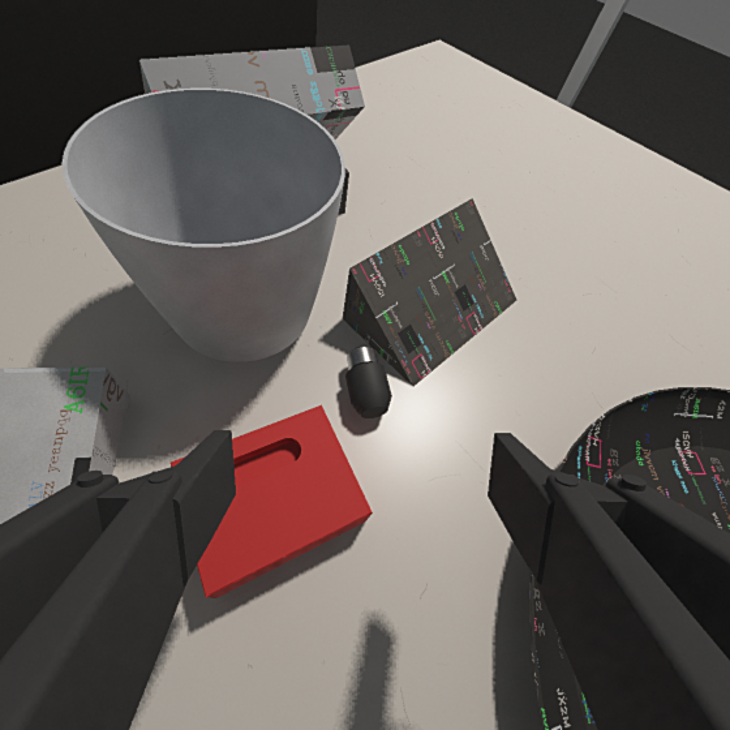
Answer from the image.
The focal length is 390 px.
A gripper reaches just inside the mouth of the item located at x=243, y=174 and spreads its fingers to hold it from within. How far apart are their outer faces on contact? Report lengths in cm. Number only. 10
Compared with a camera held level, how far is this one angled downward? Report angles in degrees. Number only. 58
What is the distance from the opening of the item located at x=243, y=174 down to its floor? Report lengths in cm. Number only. 9
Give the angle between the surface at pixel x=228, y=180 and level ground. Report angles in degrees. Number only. 82
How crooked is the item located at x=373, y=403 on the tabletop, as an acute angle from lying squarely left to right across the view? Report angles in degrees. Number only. 78
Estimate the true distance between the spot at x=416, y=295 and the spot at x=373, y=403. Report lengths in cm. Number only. 7
